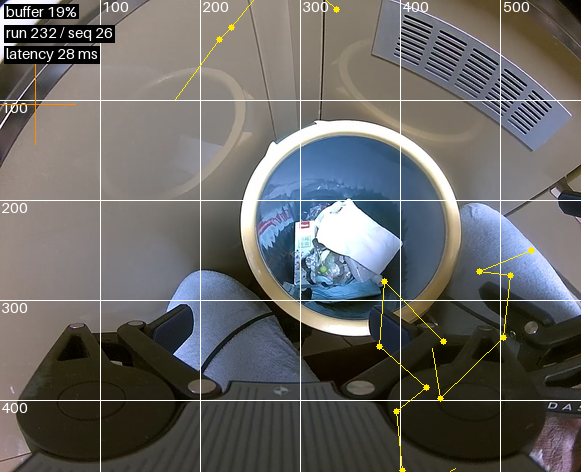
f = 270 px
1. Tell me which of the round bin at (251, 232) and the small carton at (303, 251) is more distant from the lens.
The small carton.
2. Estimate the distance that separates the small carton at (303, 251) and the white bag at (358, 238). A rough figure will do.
About 11 cm.
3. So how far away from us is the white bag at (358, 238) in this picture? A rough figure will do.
About 51 cm.
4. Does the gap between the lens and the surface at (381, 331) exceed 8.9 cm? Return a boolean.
True
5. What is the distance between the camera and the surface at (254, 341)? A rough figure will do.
About 26 cm.
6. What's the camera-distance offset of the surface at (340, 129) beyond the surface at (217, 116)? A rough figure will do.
About 10 cm.
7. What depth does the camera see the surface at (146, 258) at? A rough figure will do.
About 27 cm.
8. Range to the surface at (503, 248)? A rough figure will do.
About 26 cm.
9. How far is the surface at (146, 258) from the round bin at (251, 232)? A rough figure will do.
About 13 cm.
